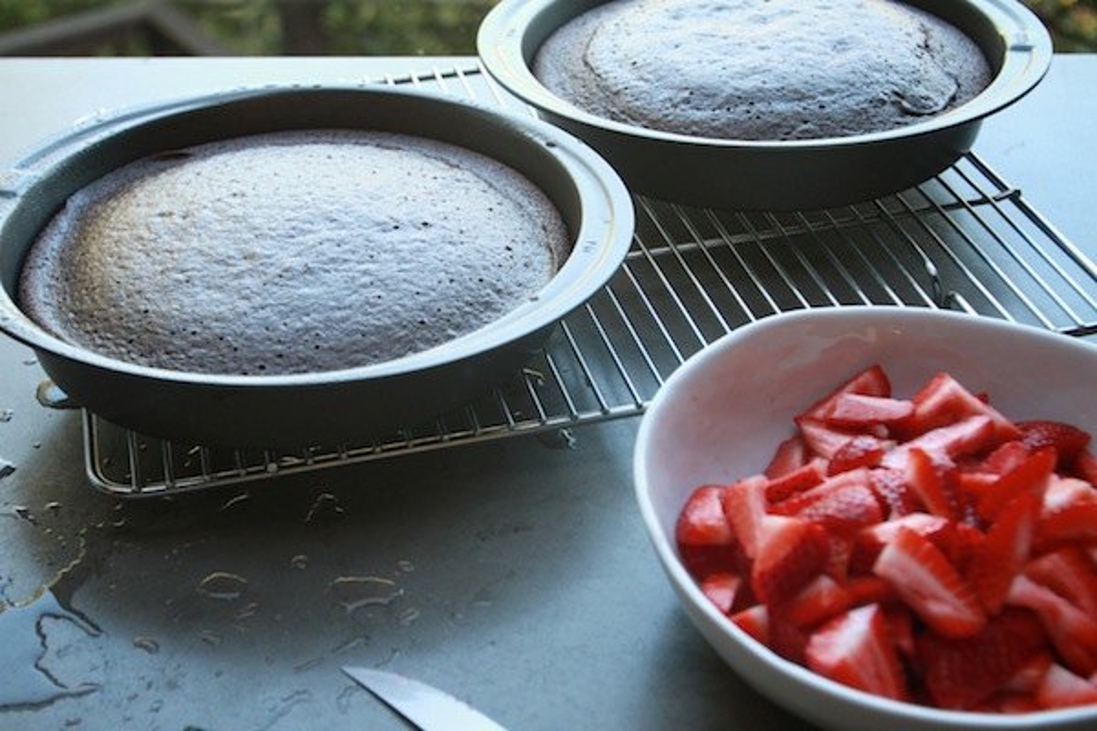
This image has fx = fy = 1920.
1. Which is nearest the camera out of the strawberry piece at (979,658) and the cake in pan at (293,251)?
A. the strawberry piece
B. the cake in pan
A
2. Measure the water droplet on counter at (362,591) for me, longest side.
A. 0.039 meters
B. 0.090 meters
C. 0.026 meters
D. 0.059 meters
C
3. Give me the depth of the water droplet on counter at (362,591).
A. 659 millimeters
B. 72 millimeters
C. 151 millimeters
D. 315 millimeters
A
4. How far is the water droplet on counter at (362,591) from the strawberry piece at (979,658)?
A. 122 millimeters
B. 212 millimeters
B
